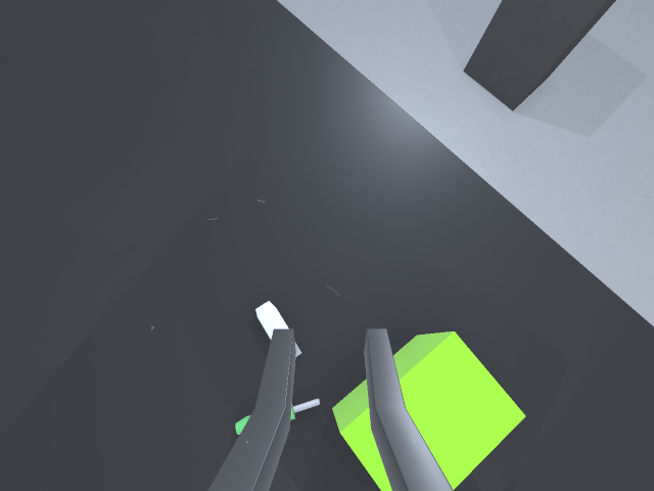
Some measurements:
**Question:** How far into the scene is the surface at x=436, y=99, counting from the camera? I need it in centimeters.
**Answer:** around 130.5 centimeters

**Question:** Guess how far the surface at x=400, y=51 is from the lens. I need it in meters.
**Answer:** around 1.363 meters

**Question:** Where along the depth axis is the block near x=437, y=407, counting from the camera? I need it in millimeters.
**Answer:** around 171 millimeters

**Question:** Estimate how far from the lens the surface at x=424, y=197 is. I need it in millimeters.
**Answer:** around 278 millimeters

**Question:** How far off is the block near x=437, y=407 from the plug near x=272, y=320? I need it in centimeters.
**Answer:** around 11.8 centimeters

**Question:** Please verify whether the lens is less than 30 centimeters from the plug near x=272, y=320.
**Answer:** yep

